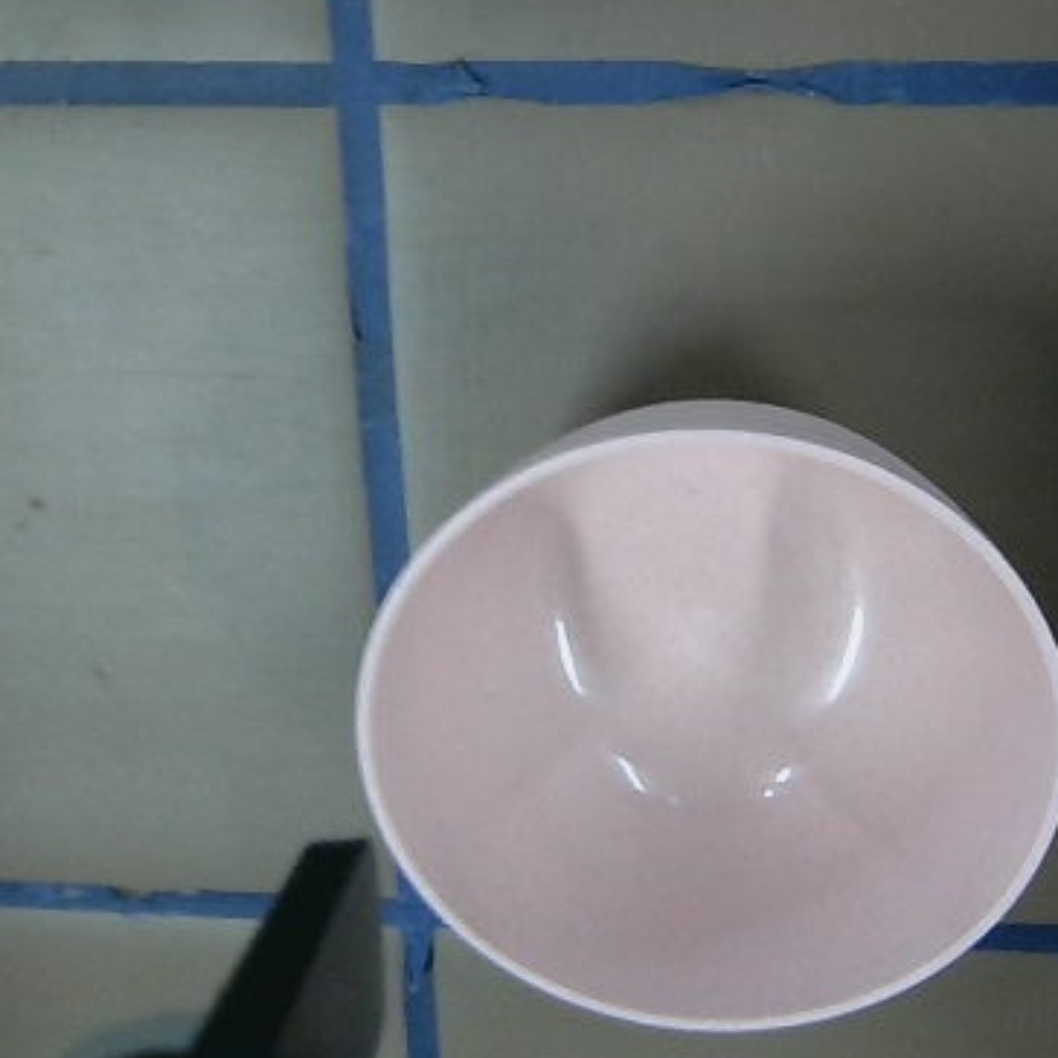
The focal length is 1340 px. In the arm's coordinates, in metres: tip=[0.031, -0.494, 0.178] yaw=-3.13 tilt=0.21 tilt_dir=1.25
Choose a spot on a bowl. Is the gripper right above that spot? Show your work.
Bowl: pixel (716, 733)
Where the gripper would land: (780, 408)
Error right in the picture ≈ -0.017 m
Error up in the picture ≈ -0.092 m
Picture right, in the arm's axes = (cos(yaw), sin(yaw)) = (cos(-3.13), sin(-3.13)) = (-1.000, -0.012)
Picture up, in the arm's axes = (-sin(yaw), cos(yaw)) = (0.012, -1.000)
Move = error right * picture right + error up * picture up = -0.017 * (-1.000, -0.012) + (-0.092) * (0.012, -1.000) = (0.016, 0.092) m
Goal = tip + move = (0.031, -0.494) + (0.016, 0.092) = (0.047, -0.402) m
Length of the move = sqrt(0.016^2 + 0.092^2) = 0.093 m
Lined up (within 0.02 m)? 0.093 >= 0.02, so no
